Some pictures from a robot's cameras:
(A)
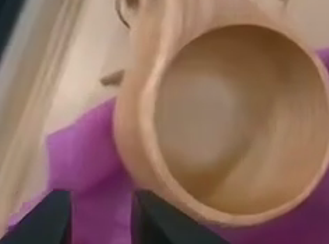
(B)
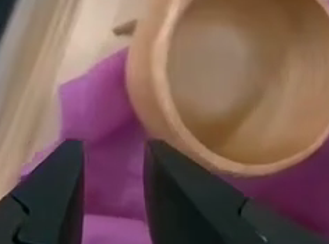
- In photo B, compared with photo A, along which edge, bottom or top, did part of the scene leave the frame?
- Top.
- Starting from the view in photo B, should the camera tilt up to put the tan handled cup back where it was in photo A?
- Yes.
